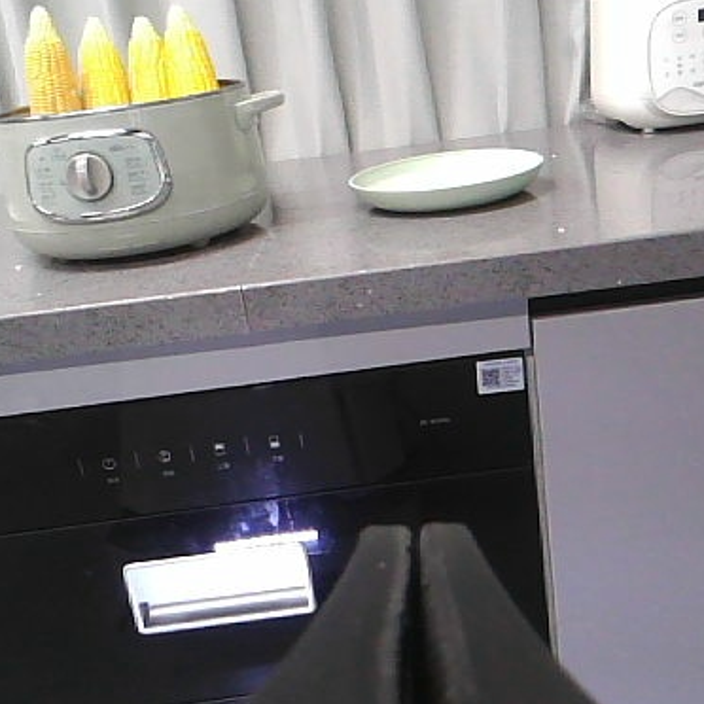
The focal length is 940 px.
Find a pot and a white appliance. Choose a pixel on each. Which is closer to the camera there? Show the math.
Pot: pixel (144, 176), depth ≈ 80.9 cm
White appliance: pixel (678, 2), depth ≈ 108.8 cm
Compare the depths: 80.9 < 108.8
Closer to the camera: pot
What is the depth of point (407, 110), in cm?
132.7
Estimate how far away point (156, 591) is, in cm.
86.2
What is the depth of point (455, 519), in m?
0.846
